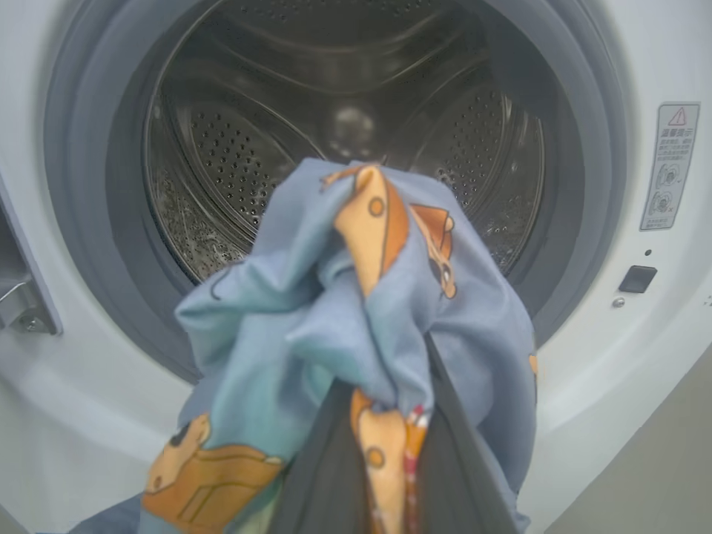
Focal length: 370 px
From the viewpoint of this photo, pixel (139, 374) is 26.9 cm away.
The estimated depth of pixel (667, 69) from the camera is 16.6 cm.
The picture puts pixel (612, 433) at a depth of 32.5 cm.
